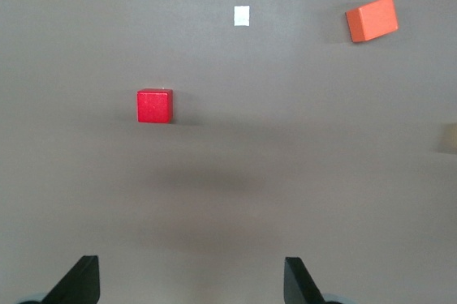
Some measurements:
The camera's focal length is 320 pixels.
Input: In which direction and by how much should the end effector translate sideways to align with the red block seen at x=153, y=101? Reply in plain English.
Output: The horizontal offset in the image from the tool tip to the red block seen at x=153, y=101 is 8.2 cm left.
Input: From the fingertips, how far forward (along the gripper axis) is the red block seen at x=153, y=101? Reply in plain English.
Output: In the pointing direction, the distance still to close between the jaws and the red block seen at x=153, y=101 is 33.7 cm.
